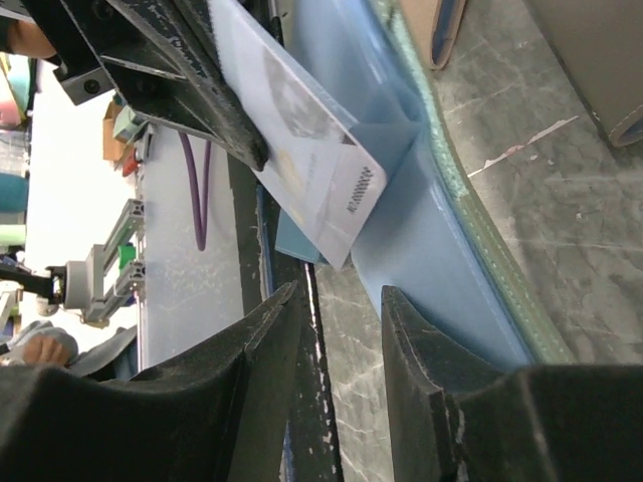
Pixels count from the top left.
**Question:** i need the depth for point (529, 56)
**Answer:** I'd estimate 8 inches.

**Question:** Identify the one closer to the camera: point (18, 97) or point (216, 264).
**Answer:** I'd say point (216, 264).

**Question:** whats closer to the camera point (90, 328) or point (579, 301)
**Answer:** That's point (579, 301).

**Question:** What's the distance to point (310, 327) from the camera position?
**Answer:** 14 inches.

